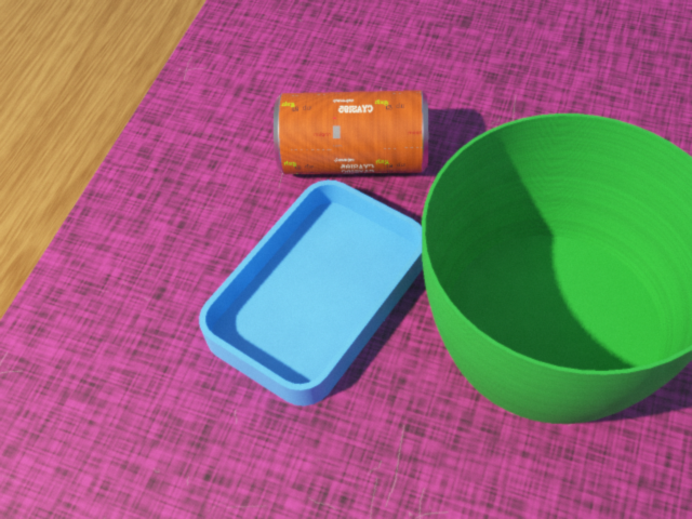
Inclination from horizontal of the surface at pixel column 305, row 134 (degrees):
43
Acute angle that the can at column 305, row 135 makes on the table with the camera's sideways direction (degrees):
1
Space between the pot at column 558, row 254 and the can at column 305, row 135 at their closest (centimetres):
7
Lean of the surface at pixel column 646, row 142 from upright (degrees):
1
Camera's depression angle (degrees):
57
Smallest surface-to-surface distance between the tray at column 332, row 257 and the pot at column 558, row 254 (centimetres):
2
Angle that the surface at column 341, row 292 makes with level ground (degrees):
0
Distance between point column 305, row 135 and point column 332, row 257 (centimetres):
10
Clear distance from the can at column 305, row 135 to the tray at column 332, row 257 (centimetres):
1
